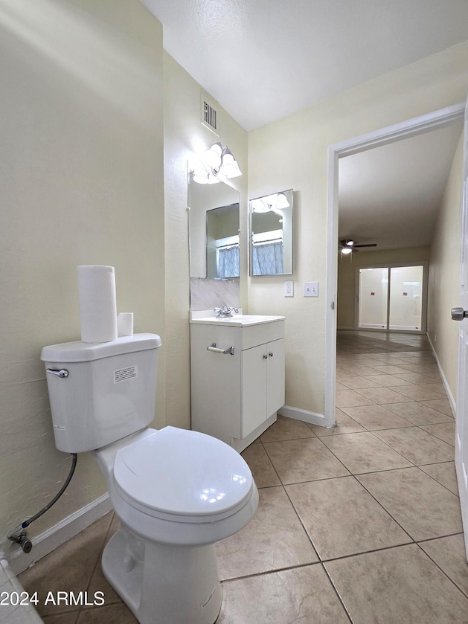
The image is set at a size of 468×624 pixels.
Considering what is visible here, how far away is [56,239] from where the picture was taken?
0.98 meters

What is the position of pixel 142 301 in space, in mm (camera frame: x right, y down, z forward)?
(-436, -50, 1296)

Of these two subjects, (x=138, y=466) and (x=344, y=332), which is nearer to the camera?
(x=138, y=466)

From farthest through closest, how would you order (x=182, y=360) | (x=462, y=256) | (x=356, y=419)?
1. (x=356, y=419)
2. (x=182, y=360)
3. (x=462, y=256)

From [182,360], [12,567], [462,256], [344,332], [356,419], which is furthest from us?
[344,332]

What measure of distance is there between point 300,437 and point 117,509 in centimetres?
134

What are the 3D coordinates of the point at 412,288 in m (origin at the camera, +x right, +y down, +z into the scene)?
(4.78, -0.62, 7.21)

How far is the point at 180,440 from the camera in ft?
2.98

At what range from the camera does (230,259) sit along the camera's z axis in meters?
2.02

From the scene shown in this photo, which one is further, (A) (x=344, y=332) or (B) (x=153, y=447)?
(A) (x=344, y=332)

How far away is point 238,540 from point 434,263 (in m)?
5.46

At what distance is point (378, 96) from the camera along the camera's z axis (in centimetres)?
163

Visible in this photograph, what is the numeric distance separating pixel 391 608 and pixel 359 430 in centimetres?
113

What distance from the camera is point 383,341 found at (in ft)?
18.8

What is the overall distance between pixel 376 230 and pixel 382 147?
3.24 meters

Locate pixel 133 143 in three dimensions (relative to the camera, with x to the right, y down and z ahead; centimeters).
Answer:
(-46, -78, 125)

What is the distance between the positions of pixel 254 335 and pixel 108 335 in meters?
0.82

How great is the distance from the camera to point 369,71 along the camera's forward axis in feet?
5.22

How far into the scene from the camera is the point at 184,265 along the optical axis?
162 cm

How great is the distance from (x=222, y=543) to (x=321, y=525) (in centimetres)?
41

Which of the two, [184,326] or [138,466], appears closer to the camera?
[138,466]

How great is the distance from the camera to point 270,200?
6.75ft

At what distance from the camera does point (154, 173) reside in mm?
1347
